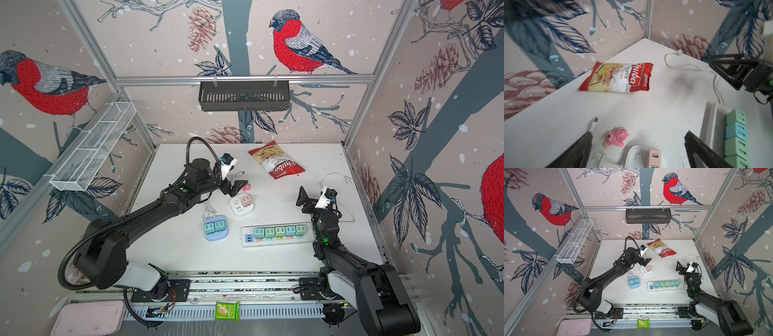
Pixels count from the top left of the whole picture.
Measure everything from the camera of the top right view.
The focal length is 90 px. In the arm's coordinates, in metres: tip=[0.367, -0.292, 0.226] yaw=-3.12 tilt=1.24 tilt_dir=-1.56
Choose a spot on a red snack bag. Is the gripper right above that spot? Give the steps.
Red snack bag: pixel (617, 78)
Where the gripper would land: (636, 162)
Gap right in the image ≈ -0.072 m
Gap up in the image ≈ 0.239 m
Image right, in the arm's axes = (cos(yaw), sin(yaw)) = (cos(-3.12), sin(-3.12)) = (-1.000, -0.022)
Image up, in the arm's axes = (-sin(yaw), cos(yaw)) = (0.022, -1.000)
Move = gap right * image right + gap up * image up = -0.072 * (-1.000, -0.022) + 0.239 * (0.022, -1.000) = (0.077, -0.237) m
New position = tip + move = (0.367, -0.292) + (0.077, -0.237) = (0.444, -0.529) m
Distance to move = sqrt(0.077^2 + (-0.237)^2) = 0.249 m
Lined up (within 0.02 m)? 0.249 >= 0.02, so no
